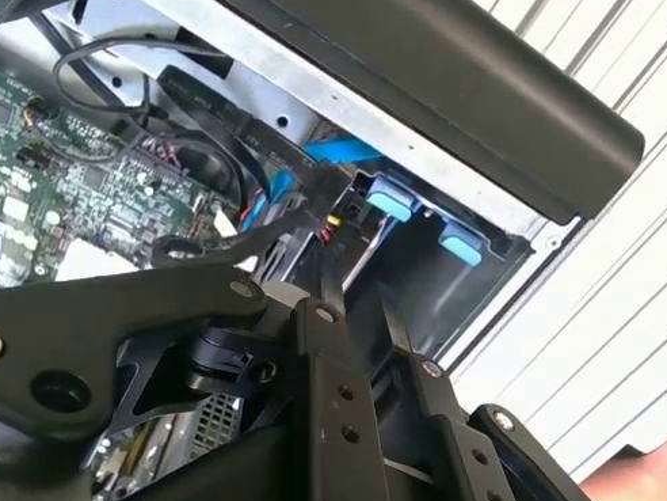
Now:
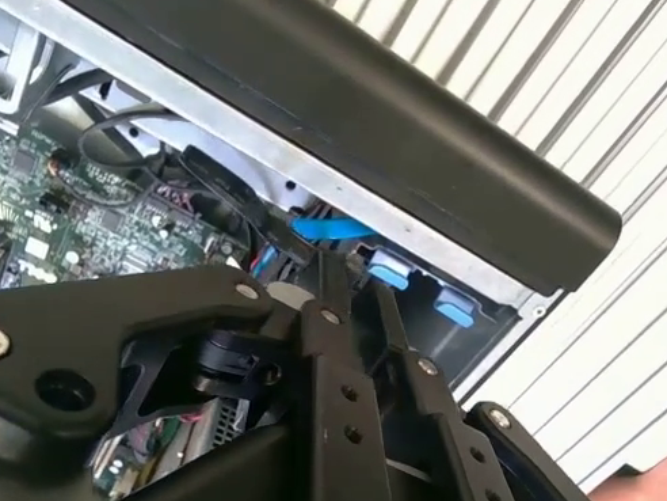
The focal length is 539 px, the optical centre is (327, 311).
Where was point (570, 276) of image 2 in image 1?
[588, 200]
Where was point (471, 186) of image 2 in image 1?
[481, 95]
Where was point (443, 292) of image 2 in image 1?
[449, 227]
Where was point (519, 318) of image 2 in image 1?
[532, 251]
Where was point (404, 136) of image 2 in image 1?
[407, 34]
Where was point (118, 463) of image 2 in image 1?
[106, 442]
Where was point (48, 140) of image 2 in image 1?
[24, 89]
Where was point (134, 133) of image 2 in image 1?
[117, 82]
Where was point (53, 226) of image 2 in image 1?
[32, 184]
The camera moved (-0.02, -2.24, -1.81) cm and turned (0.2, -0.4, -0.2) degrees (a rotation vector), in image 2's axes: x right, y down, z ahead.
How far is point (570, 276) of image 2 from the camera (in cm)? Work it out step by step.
Same point in image 1: (588, 200)
Lens distortion: small
With the camera's turn undone = (588, 200) rotated by (-0.2, 0.4, 0.2) degrees = (593, 203)
Parallax in y = 203 - 276 = -73 px
Pixels from centre = 203 - 311 = -108 px
Depth = (focal length * move down - pixels from centre * move ahead) / parallax = (539 * (-2.24) - (-108) * (-1.81)) / (-73) = (-1207.36 - 195.48) / (-73) = -1402.84 / (-73) = 19.2 cm
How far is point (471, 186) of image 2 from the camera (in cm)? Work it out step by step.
Same point in image 1: (481, 95)
Lens distortion: small
With the camera's turn undone = (481, 95) rotated by (-0.2, 0.4, 0.2) degrees = (486, 97)
Parallax in y = 97 - 186 = -89 px
Pixels from centre = 97 - 311 = -214 px
Depth = (focal length * move down - pixels from centre * move ahead) / parallax = (539 * (-2.24) - (-214) * (-1.81)) / (-89) = (-1207.36 - 387.34) / (-89) = -1594.7 / (-89) = 17.9 cm
